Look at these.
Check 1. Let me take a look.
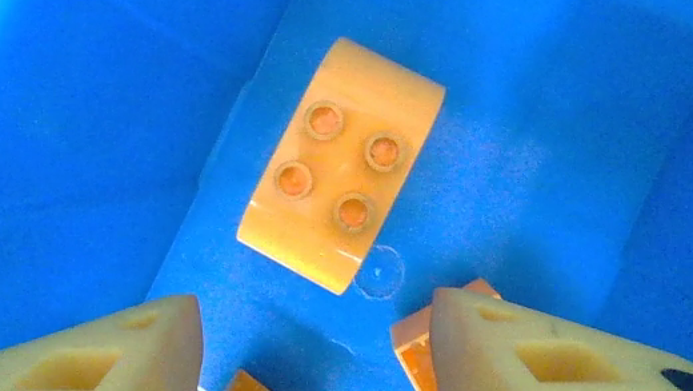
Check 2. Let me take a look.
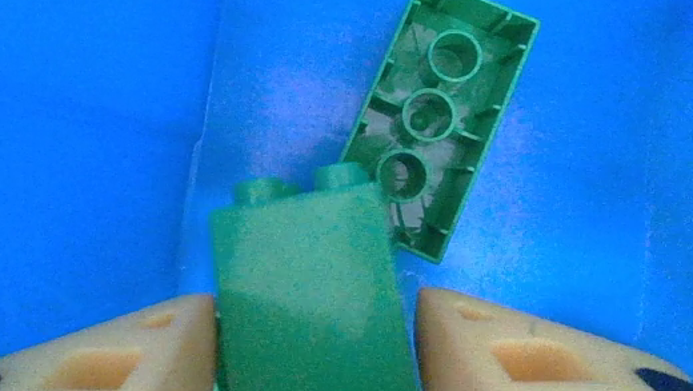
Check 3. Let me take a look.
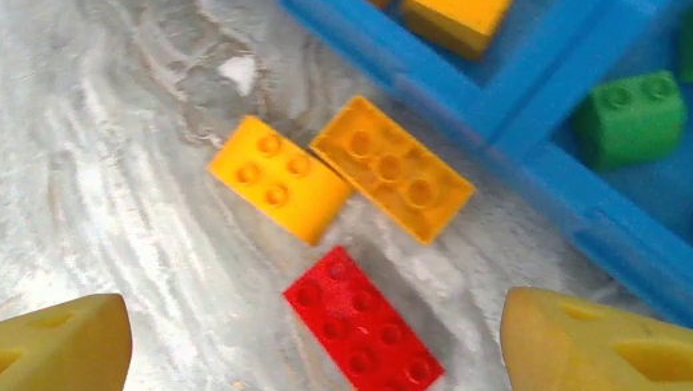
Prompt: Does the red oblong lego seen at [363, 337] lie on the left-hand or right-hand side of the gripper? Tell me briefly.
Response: It's right for the red oblong lego seen at [363, 337].

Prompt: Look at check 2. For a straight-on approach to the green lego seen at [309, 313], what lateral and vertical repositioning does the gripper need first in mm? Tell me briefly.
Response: Go 1 millimeter to the left and 3 millimeters up.

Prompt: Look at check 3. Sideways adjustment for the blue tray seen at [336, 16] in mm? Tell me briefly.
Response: Best guess: 10 millimeters to the right.

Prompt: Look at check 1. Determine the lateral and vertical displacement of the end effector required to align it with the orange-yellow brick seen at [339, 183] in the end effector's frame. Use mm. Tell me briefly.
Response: About 6 millimeters to the right and 4 millimeters up.

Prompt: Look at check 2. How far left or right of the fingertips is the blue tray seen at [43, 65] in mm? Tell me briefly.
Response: Estimate: 38 millimeters to the left.

